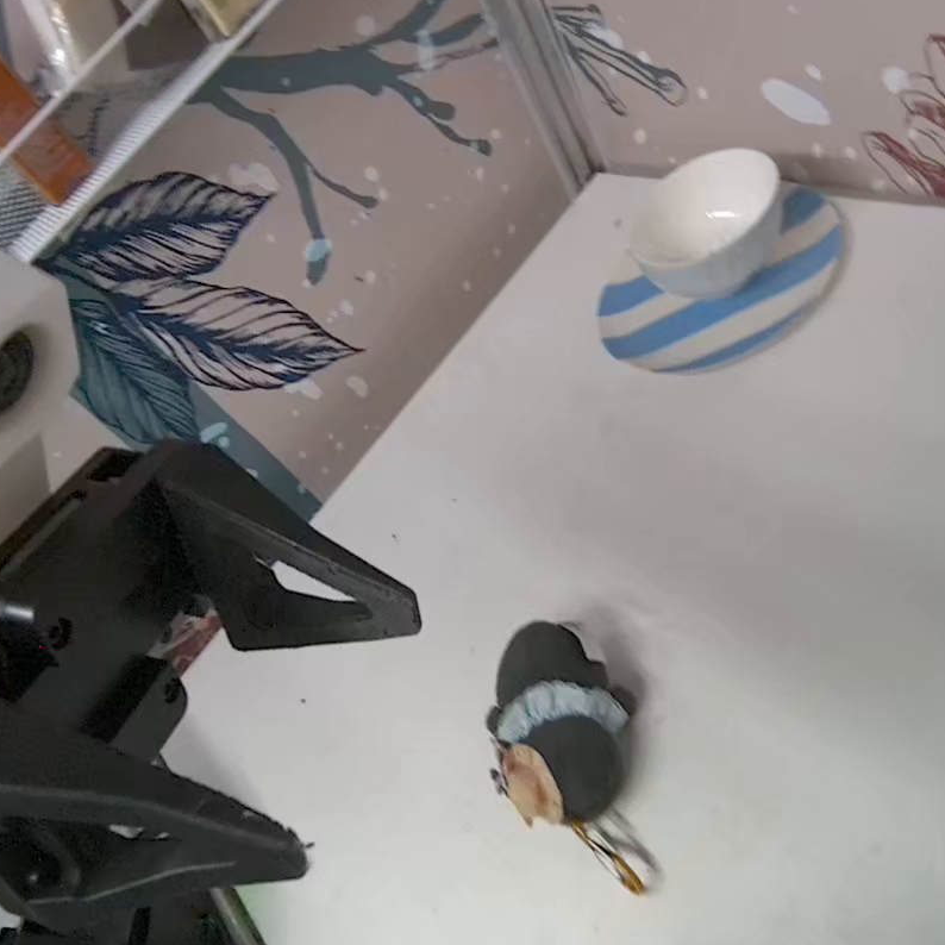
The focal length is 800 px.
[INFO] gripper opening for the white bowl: 4.6 in.
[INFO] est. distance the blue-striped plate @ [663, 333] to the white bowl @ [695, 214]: 3.6 in.
